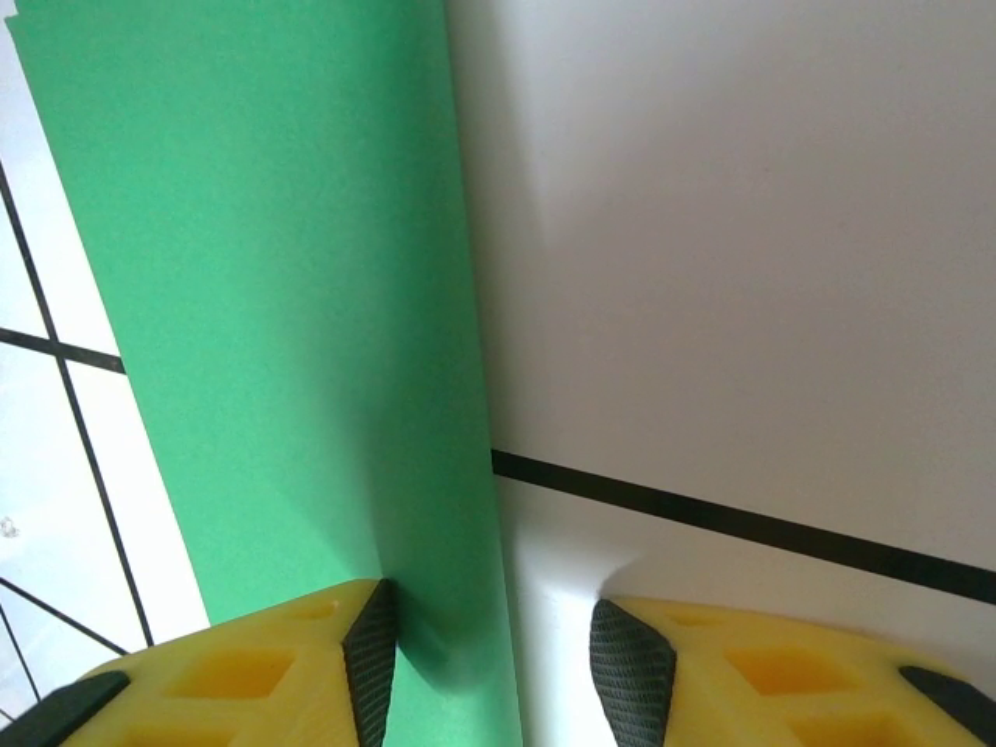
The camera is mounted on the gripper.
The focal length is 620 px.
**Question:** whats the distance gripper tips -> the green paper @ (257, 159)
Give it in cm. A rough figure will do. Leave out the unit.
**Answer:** 7

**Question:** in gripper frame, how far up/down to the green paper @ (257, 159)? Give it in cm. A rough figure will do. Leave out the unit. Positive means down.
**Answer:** -6

